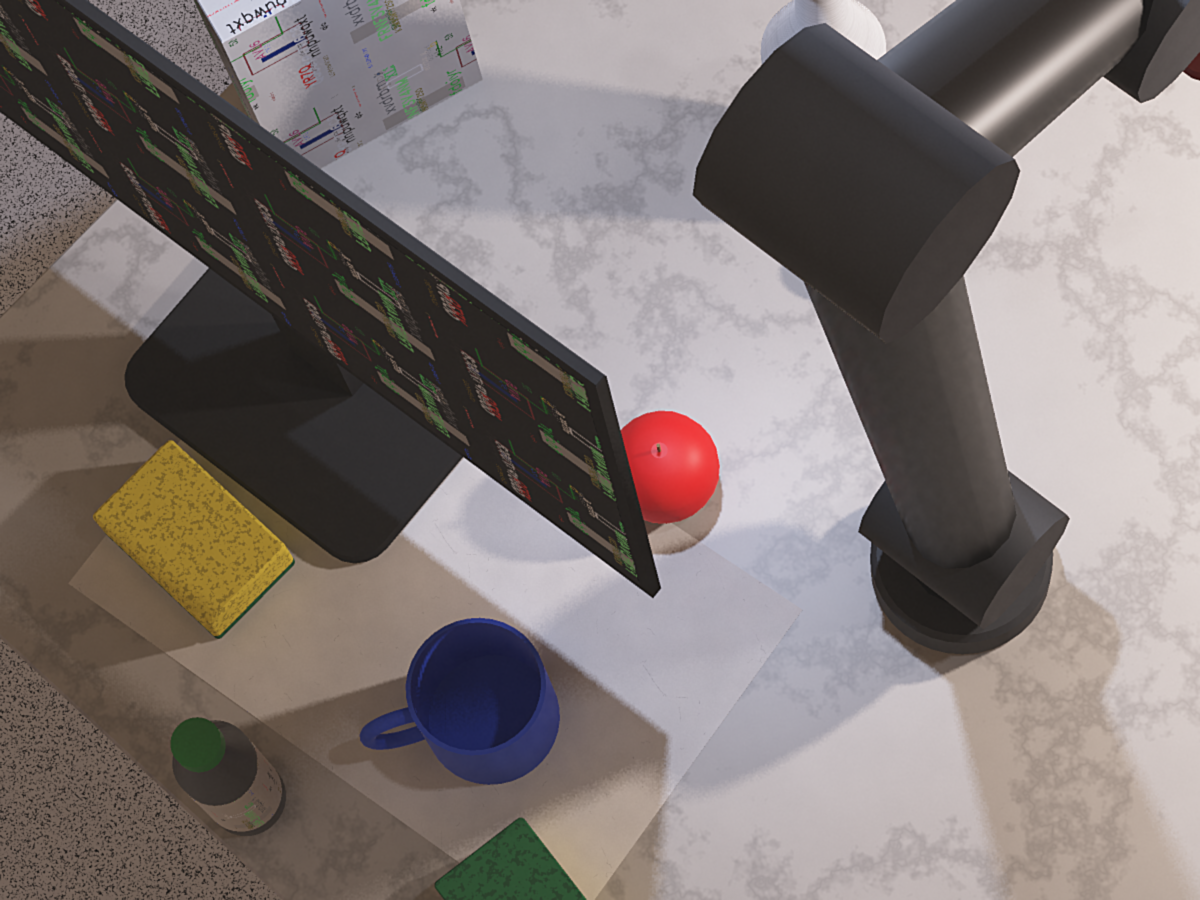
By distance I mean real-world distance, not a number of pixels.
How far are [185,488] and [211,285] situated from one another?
15.2cm

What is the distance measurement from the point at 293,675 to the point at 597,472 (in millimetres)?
403

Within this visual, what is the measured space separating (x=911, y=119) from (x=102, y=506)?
0.927m

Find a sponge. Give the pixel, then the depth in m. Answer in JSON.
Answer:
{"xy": [194, 539], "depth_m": 1.935}

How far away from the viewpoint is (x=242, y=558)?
192.8cm

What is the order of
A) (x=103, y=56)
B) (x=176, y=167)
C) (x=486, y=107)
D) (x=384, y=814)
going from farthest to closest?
(x=486, y=107) → (x=384, y=814) → (x=176, y=167) → (x=103, y=56)

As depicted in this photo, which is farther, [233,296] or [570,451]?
[233,296]

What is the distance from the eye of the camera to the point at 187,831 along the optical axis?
2.591 metres

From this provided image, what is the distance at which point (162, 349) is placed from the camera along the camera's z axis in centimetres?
200.7

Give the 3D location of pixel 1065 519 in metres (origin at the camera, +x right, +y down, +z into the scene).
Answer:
(0.278, 0.042, 1.815)

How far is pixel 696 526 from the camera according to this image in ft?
6.380

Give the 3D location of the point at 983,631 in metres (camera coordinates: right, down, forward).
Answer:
(0.236, 0.112, 1.869)

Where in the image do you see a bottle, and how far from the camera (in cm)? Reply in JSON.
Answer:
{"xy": [227, 776], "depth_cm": 179.4}

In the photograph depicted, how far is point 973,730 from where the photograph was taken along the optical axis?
6.187ft

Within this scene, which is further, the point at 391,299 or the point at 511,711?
the point at 511,711

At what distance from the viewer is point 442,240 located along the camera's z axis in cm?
202.5

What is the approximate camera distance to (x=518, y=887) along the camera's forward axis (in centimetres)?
184.0

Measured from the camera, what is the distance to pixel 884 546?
182.6 cm

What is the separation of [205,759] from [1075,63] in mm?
731
